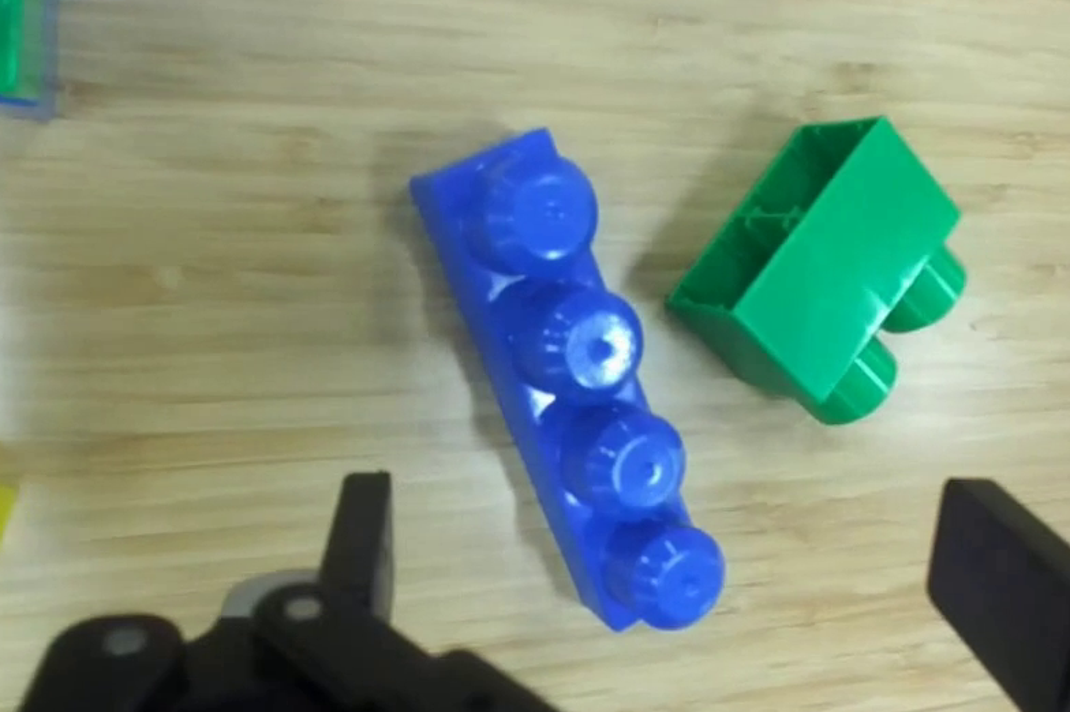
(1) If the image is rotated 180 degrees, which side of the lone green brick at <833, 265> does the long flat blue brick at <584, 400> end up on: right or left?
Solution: right
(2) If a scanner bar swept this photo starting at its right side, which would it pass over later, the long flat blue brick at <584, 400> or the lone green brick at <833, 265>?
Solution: the long flat blue brick
